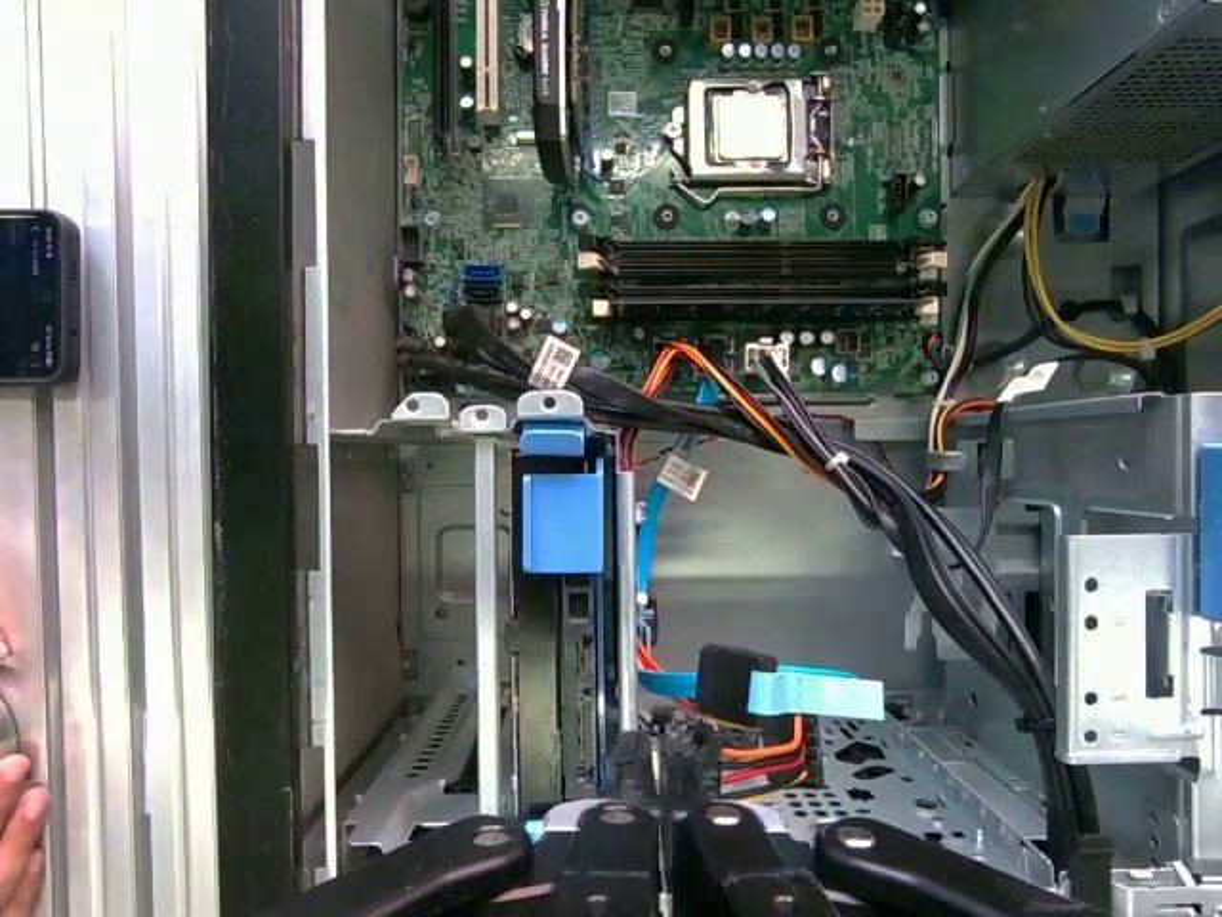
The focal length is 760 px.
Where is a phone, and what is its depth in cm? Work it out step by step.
Pixel: (41, 239)
Edges: (40, 211), (40, 383)
Apparent size = 383 - 211 = 172 px
Physical size ≈ 7.8 cm
Depth = focal length × physical size / apparent size = 760 × 7.8 / 172 = 34.5 cm
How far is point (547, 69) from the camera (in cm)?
26.8
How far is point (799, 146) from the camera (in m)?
0.335
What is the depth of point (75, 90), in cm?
35.2
